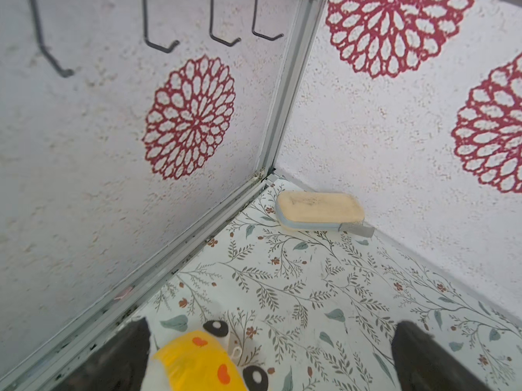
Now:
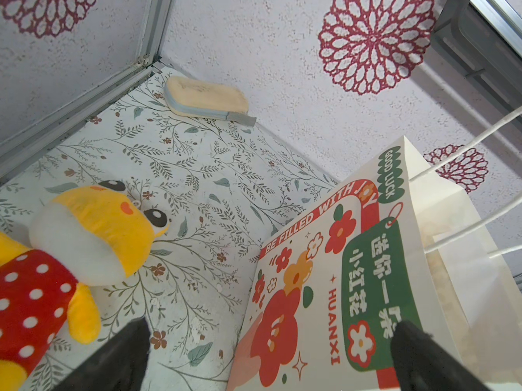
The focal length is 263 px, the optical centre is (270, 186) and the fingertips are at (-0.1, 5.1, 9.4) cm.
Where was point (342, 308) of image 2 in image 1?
out of view
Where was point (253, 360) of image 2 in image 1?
out of view
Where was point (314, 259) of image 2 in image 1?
out of view
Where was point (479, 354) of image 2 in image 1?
out of view
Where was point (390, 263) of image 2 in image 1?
out of view
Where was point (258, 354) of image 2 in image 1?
out of view
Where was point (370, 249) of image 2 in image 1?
out of view
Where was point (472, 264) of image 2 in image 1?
out of view
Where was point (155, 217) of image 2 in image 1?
[255, 383]
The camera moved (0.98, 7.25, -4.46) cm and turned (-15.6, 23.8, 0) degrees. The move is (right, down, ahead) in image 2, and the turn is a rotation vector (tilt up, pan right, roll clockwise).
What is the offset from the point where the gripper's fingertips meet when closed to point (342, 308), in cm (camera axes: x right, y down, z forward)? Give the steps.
Match in image 1: out of view, so can't triangulate
Depth ≈ 19.9 cm
Right of the camera ≈ 5.5 cm
Down from the camera ≈ 8.7 cm
Offset = (right, down, depth) − fingertips = (5.5, 8.7, 19.9) − (-0.1, 5.1, 9.4) = (5.6, 3.6, 10.5) cm
Would the fingertips close on that exact spot? no
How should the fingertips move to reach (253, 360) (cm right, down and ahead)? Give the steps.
Match in image 1: out of view, so can't triangulate
Depth ≈ 27.5 cm
Right of the camera ≈ -1.7 cm
Down from the camera ≈ 17.1 cm
Offset = (right, down, depth) − fingertips = (-1.7, 17.1, 27.5) − (-0.1, 5.1, 9.4) = (-1.6, 12.0, 18.1) cm
Would the fingertips close on that exact spot? no
